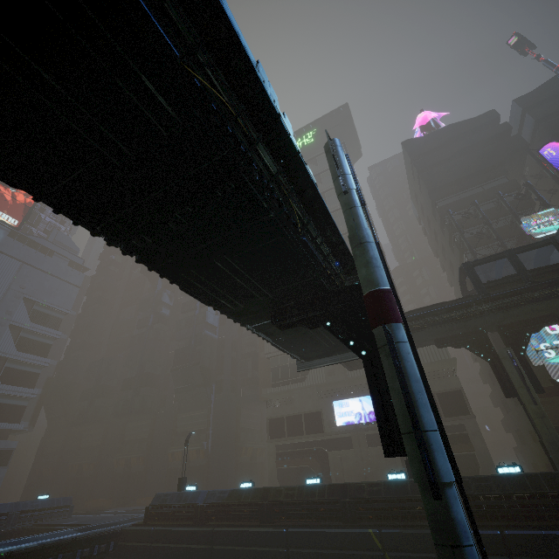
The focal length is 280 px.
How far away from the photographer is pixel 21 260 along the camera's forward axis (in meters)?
58.3

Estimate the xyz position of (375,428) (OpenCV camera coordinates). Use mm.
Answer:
(10763, 16759, 31453)

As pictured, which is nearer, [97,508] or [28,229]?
[97,508]

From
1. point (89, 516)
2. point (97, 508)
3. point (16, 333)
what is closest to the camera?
point (89, 516)

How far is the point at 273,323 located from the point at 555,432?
19334mm

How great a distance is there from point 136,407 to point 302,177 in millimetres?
51169

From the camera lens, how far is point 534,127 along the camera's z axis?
119ft

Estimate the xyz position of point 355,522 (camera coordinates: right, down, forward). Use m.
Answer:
(4.62, 14.86, 17.08)

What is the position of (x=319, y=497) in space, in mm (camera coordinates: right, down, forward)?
(2657, 14570, 18688)

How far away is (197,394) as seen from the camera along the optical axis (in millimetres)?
43938

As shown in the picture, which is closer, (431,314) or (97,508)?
(431,314)

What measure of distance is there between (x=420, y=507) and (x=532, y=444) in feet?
58.3

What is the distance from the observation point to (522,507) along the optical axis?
14430 millimetres

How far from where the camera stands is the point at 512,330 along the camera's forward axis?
20469 millimetres

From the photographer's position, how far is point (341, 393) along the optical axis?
37938mm

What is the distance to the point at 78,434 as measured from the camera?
5434 centimetres

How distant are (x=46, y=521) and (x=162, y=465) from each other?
14.2m

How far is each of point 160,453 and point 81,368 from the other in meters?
32.3

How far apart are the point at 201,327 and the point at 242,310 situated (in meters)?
39.6

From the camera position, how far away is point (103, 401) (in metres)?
52.5

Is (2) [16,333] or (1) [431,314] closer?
(1) [431,314]

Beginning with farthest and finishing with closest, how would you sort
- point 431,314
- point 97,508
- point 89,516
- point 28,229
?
point 28,229
point 97,508
point 89,516
point 431,314

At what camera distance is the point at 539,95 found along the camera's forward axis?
121 feet
